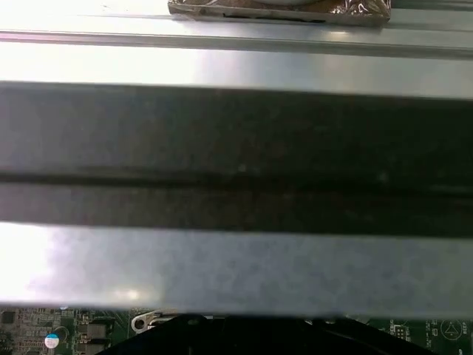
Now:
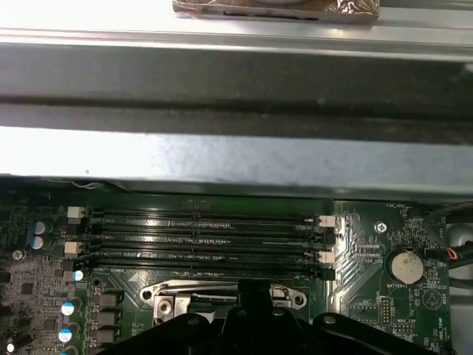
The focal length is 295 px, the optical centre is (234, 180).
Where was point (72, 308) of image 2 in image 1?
[56, 340]
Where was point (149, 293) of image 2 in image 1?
[142, 322]
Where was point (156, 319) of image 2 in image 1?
hidden
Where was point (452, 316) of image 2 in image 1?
out of view
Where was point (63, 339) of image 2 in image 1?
out of view
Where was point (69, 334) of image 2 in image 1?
out of view
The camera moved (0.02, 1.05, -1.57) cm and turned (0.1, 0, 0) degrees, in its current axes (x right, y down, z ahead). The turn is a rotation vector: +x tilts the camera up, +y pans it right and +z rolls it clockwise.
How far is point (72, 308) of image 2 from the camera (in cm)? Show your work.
In image 1: (56, 340)
Lens distortion: small
Without the rotation = (56, 340) rotated by (-0.1, 0, 0) degrees = (56, 341)
Disparity in y = 341 − 308 = 33 px
Pixels from centre = 341 − 180 = 161 px
Depth = (focal length × move down − pixels from centre × move ahead) / disparity = (295 × 1.05 − 161 × (-1.57)) / 33 = (309.75 − (-252.77)) / 33 = 562.52 / 33 = 17.0 cm
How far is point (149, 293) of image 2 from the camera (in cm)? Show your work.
In image 1: (142, 322)
Lens distortion: small
Without the rotation = (142, 322) rotated by (-0.1, 0, 0) degrees = (142, 323)
Disparity in y = 323 − 293 = 30 px
Pixels from centre = 323 − 180 = 143 px
Depth = (focal length × move down − pixels from centre × move ahead) / disparity = (295 × 1.05 − 143 × (-1.57)) / 30 = (309.75 − (-224.51)) / 30 = 534.26 / 30 = 17.8 cm
